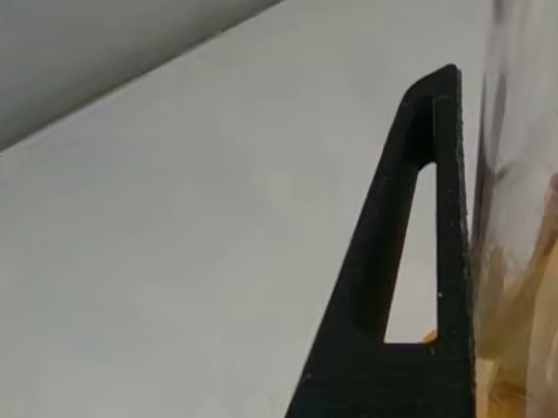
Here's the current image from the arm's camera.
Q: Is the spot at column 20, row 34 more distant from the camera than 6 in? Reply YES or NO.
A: YES.
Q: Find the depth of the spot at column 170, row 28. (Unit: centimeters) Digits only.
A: 33.4
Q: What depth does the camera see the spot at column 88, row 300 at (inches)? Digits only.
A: 10.4
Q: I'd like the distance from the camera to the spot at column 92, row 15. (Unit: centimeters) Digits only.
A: 30.8
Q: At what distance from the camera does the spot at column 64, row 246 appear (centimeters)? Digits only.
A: 27.8
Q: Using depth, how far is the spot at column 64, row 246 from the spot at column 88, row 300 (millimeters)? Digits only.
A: 23
